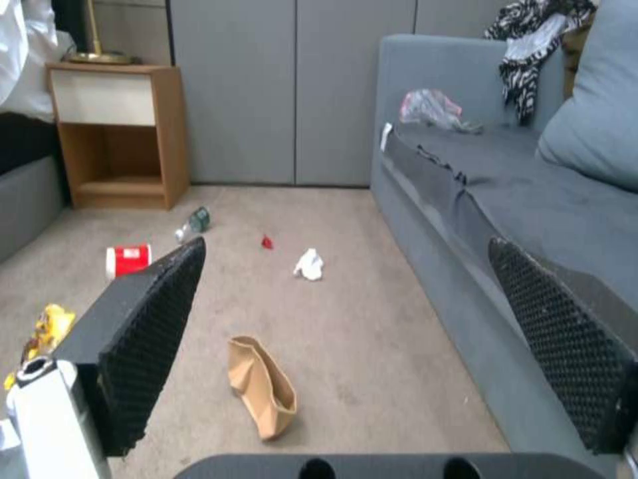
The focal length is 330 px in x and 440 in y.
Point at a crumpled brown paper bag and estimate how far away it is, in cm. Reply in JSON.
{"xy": [260, 387], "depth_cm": 58.1}
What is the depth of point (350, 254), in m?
1.109
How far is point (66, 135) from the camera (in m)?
1.199
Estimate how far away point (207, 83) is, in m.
1.446
